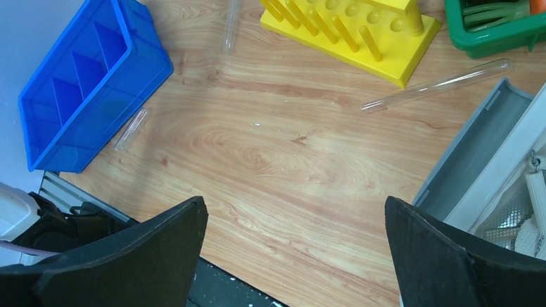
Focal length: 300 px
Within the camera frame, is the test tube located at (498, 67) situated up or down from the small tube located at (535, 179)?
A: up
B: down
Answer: A
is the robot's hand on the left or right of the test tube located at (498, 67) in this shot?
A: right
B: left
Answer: B
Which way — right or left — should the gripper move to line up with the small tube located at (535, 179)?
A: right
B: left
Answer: A
